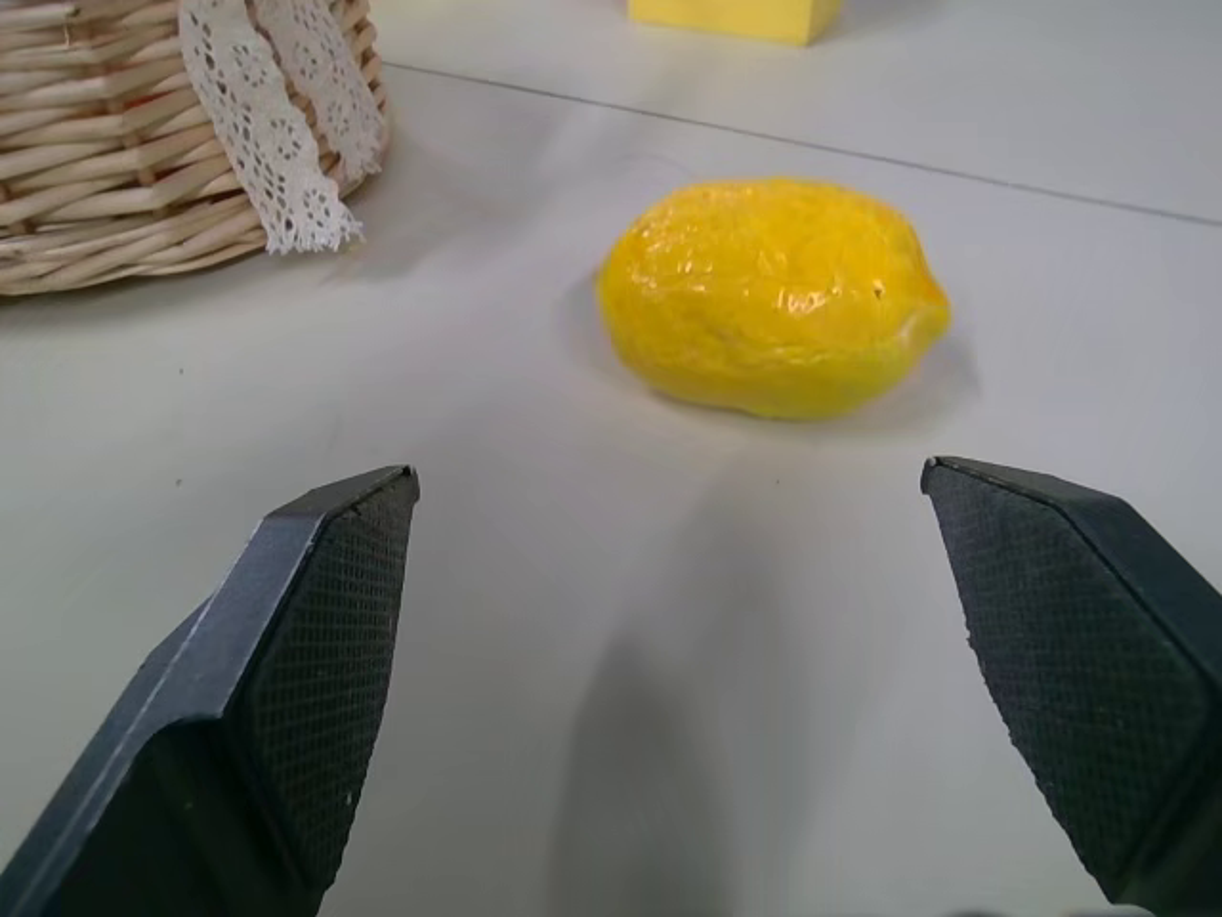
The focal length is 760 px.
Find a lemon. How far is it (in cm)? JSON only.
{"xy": [774, 295], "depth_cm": 15.5}
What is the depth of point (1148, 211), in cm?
24.4
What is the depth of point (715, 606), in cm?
14.4
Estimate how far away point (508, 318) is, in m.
0.209
